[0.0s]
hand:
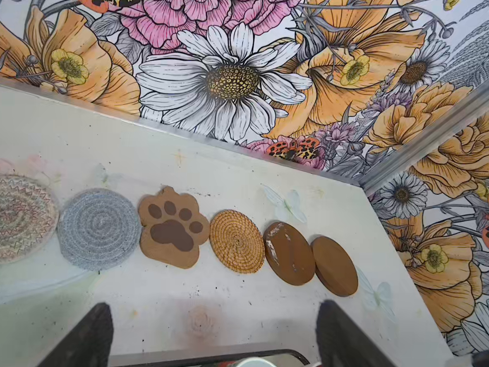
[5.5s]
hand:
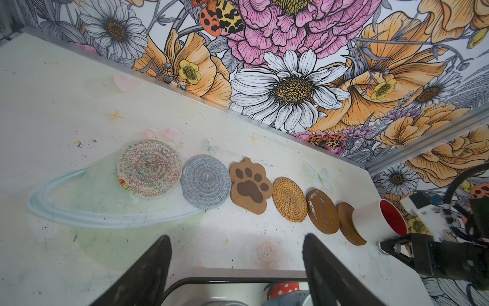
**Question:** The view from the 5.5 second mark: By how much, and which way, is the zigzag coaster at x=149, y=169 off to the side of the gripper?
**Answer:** 15.6 cm left

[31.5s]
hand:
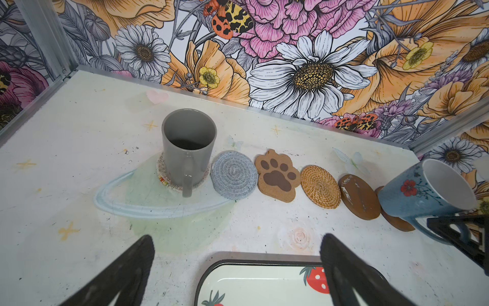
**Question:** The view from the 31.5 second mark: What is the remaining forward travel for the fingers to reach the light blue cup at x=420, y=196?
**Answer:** roughly 15.0 cm

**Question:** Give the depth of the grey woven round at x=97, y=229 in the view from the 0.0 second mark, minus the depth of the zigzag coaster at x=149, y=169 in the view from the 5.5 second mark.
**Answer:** 6.3 cm

